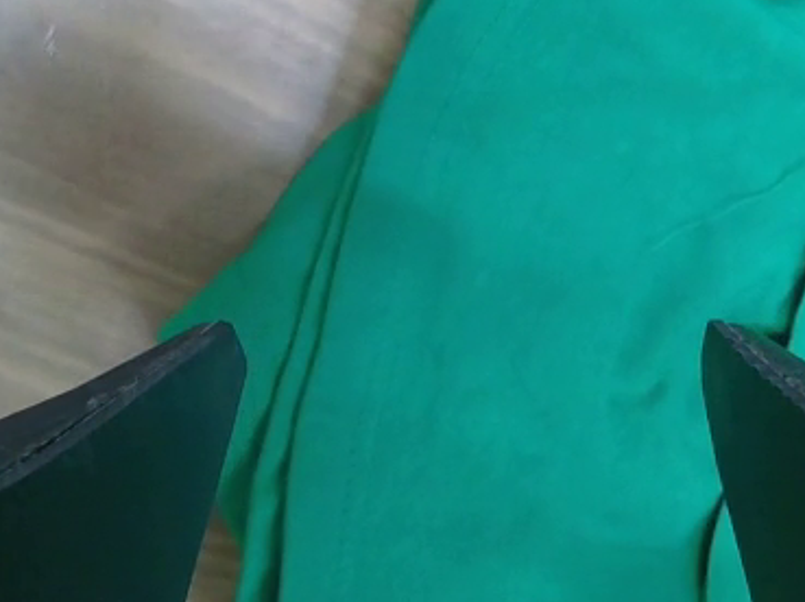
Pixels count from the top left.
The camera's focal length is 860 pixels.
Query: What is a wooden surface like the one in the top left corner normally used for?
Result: Putting things on
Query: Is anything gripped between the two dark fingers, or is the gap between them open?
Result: Nothing gripped; the gap is open
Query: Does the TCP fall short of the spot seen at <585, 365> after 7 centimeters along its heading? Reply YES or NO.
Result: NO
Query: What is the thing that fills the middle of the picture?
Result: Green fabric, possibly a garment
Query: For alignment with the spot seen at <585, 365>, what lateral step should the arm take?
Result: right: 2.8 centimeters
